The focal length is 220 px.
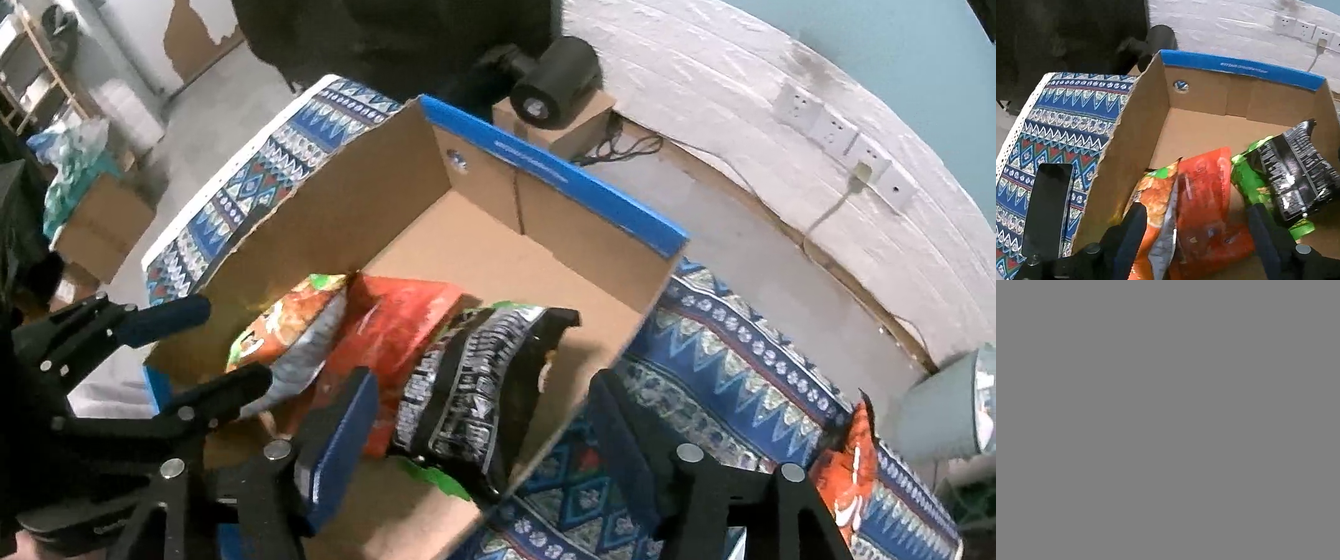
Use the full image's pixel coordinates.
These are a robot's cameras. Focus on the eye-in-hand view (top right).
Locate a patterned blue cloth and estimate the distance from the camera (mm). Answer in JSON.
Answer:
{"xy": [1059, 125], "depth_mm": 354}

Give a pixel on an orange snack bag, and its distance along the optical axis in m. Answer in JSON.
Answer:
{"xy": [1153, 216], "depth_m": 0.194}

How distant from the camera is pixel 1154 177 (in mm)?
208

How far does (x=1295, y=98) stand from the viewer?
254 millimetres

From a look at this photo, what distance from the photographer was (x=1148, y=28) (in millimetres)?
813

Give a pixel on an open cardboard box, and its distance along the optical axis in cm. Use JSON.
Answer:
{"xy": [1219, 101], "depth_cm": 30.9}

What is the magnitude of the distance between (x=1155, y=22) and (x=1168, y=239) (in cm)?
86.3

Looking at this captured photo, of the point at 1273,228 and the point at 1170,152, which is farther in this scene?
the point at 1170,152

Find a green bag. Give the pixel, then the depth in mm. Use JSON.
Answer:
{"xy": [1245, 177], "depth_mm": 222}

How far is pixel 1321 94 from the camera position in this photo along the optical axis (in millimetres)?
220

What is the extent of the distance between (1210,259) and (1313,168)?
139 millimetres

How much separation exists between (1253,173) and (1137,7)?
73.9 cm

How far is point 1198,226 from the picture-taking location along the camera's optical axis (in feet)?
0.696

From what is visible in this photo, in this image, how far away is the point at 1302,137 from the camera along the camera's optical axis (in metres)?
0.175

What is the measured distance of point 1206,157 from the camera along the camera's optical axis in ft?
0.874

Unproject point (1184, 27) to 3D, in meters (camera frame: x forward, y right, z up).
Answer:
(0.807, 0.058, 0.468)

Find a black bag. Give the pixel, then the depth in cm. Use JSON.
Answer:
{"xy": [1299, 170], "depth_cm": 16.2}

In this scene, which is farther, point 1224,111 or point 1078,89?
point 1078,89

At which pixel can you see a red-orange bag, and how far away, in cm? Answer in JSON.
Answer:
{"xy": [1209, 209], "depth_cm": 21.9}

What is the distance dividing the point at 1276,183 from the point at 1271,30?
0.762 metres

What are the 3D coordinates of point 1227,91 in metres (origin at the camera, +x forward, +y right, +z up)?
(0.289, 0.082, 0.069)

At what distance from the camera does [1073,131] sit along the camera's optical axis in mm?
347

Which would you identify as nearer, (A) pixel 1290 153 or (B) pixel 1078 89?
(A) pixel 1290 153
